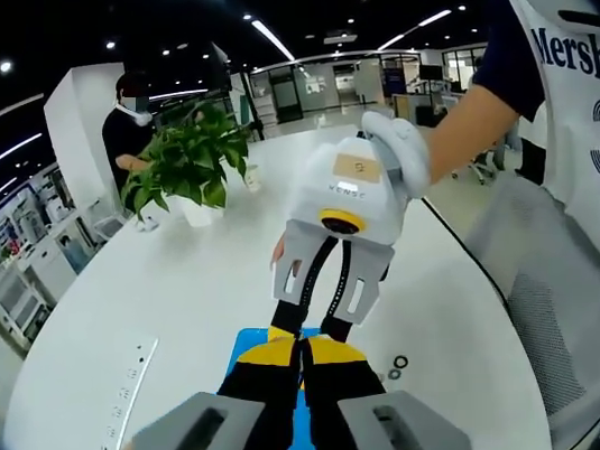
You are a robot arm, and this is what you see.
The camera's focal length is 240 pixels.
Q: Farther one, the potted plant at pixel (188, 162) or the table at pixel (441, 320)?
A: The potted plant
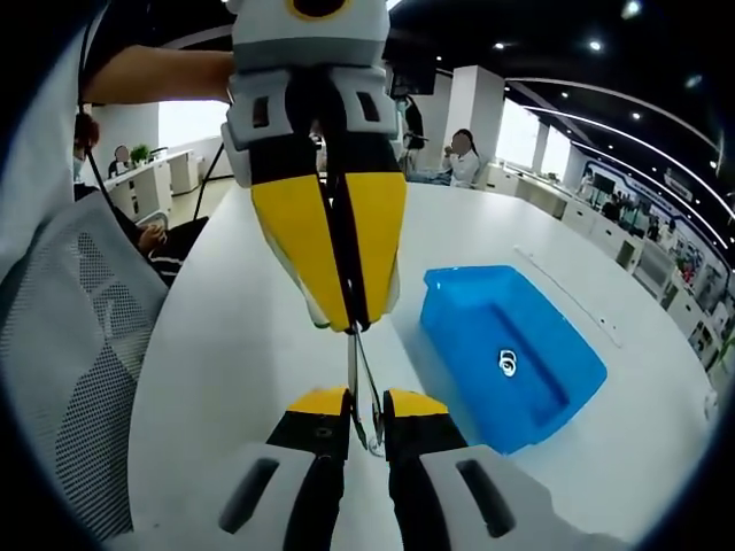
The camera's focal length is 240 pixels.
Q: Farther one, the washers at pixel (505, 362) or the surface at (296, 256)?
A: The washers at pixel (505, 362)
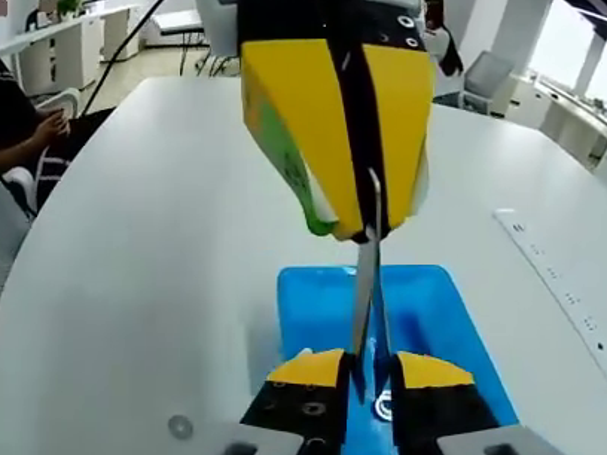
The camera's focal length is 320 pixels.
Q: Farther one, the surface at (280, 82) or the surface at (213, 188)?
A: The surface at (213, 188)
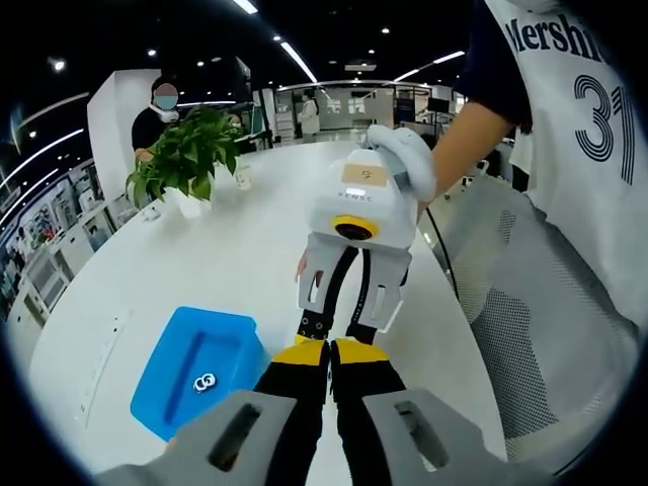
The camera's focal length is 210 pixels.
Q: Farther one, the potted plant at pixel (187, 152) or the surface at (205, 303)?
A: The potted plant at pixel (187, 152)
